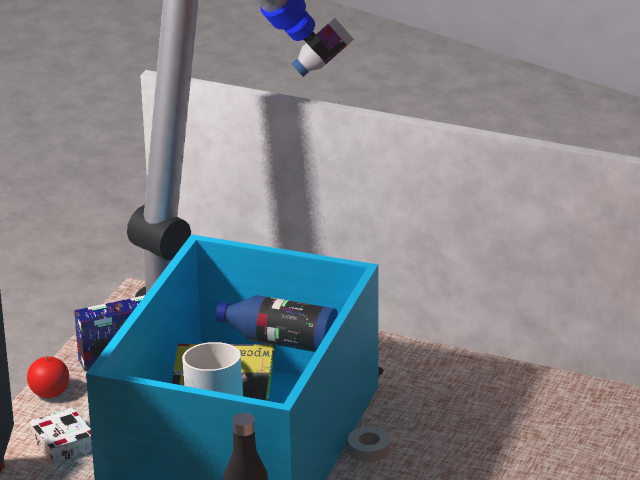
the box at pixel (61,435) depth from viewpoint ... 338 centimeters.
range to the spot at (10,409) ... 325 centimeters.
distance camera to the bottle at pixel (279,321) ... 332 centimeters.
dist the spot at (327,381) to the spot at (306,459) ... 12 centimeters.
